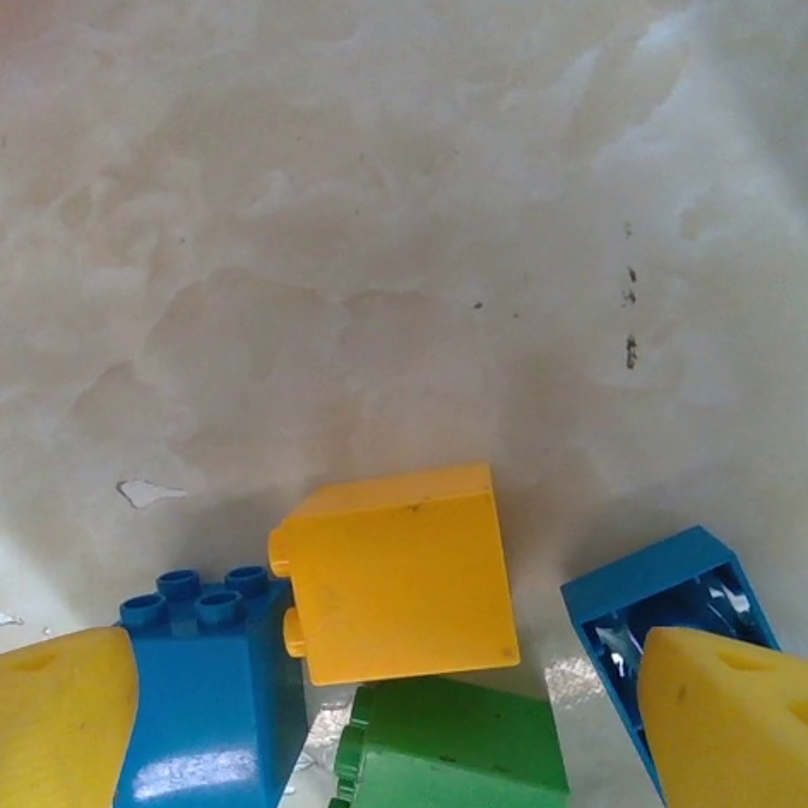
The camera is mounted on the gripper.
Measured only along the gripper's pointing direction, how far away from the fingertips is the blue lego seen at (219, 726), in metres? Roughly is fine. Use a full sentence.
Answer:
The axial distance from the jaws to the blue lego seen at (219, 726) is 0.02 m.
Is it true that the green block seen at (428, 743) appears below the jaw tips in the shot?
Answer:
Yes.
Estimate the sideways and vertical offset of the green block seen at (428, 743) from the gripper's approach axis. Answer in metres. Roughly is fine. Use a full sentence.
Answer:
It's 0.01 m right and 0.04 m down in the gripper's frame.
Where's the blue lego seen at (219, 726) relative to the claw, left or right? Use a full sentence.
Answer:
From the hand's current position, the blue lego seen at (219, 726) is to the left.
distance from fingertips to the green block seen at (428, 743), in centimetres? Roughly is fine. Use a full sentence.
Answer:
Right now, the green block seen at (428, 743) is 4 cm from the gripper tips.
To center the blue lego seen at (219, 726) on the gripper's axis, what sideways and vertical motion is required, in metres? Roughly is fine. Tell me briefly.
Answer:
Go 0.03 m left and 0.04 m down.
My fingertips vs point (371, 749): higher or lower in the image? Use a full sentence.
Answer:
In the image, the fingertips appear higher than point (371, 749).
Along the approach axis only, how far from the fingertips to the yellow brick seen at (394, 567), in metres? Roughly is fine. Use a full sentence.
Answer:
Measured along the approach axis, the fingertips are short of the yellow brick seen at (394, 567) by 0.03 m.
